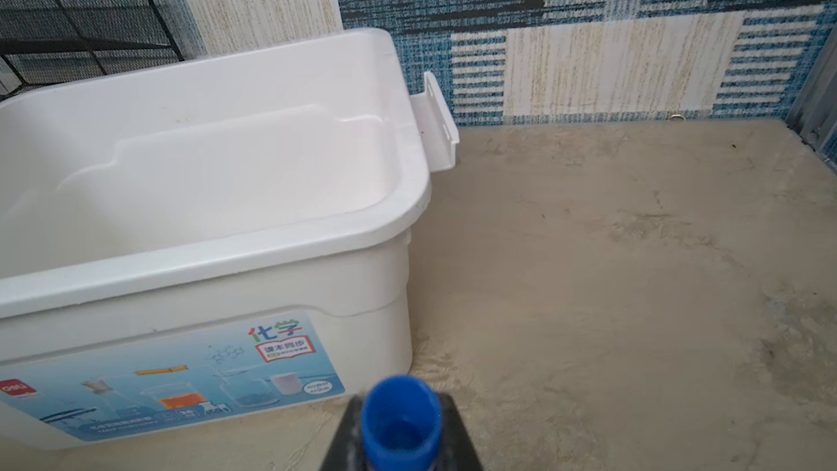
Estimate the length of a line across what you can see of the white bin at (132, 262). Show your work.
True span ≈ 26.4 cm
Opposite edges: (121, 74), (187, 424)
Span in pixels = √((187 − 121)² + (424 − 74)²) = 356 px
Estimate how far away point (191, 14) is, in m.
0.540
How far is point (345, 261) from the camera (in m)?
0.175
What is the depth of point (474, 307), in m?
0.320
